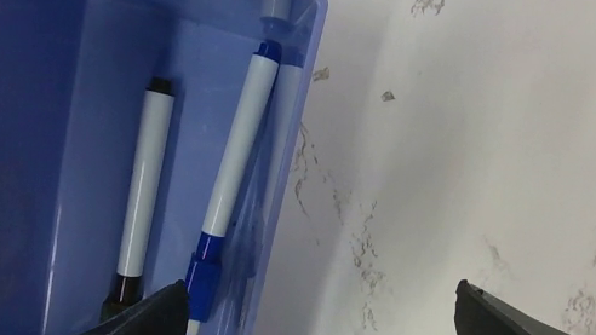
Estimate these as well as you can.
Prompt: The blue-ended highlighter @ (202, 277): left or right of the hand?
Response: left

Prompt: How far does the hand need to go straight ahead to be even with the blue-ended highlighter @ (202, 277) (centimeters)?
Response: 2.0

